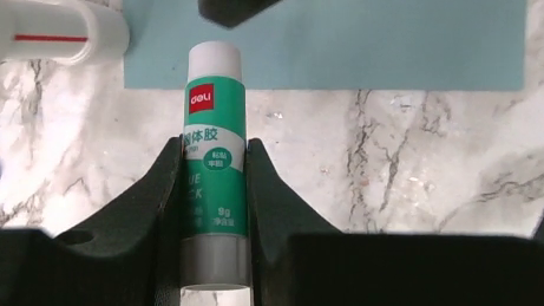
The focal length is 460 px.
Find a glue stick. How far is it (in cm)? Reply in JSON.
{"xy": [214, 239], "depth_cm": 11.7}
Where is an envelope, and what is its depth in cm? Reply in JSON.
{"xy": [428, 19], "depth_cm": 24.3}
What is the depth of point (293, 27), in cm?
25.7
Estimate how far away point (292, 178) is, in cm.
26.4
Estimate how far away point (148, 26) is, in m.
0.274
